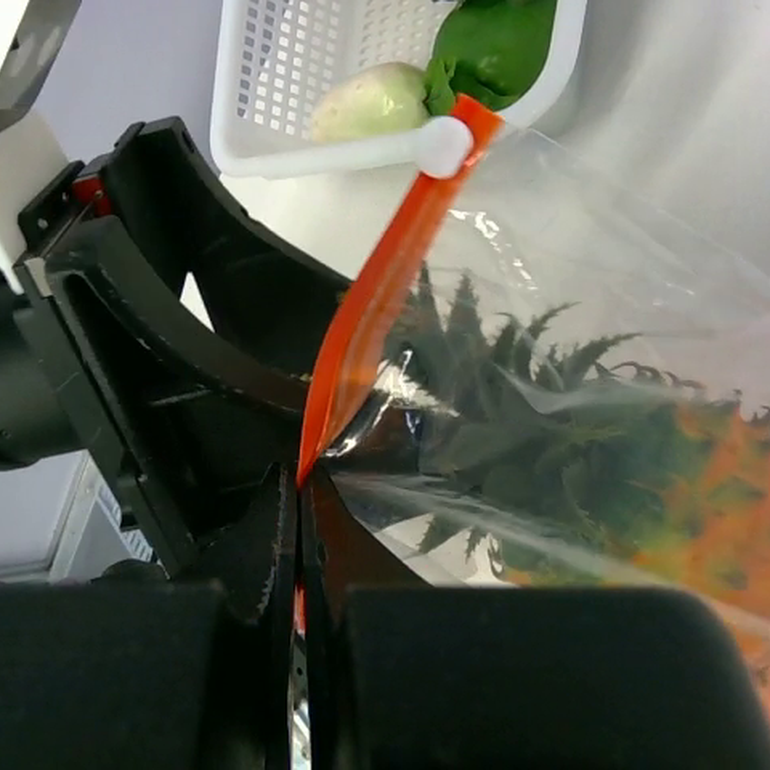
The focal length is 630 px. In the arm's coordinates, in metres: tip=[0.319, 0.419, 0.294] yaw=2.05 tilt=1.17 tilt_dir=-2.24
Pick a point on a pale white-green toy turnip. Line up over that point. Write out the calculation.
Pale white-green toy turnip: at (380, 100)
Going straight down, the gripper lands at: (373, 473)
Error right in the picture ≈ -0.110 m
Error up in the picture ≈ 0.229 m
Picture right, in the arm's axes = (cos(yaw), sin(yaw)) = (cos(2.05), sin(2.05)) = (-0.461, 0.887)
Picture up, in the arm's axes = (-sin(yaw), cos(yaw)) = (-0.887, -0.461)
Move = error right × picture right + error up × picture up = -0.110 × (-0.461, 0.887) + 0.229 × (-0.887, -0.461) = (-0.152, -0.203) m
Target = tip + move = (0.319, 0.419) + (-0.152, -0.203) = (0.167, 0.216) m
Length of the move = √((-0.152)² + (-0.203)²) = 0.254 m
Lined up already (within 0.02 m)? 0.254 ≥ 0.02, so no
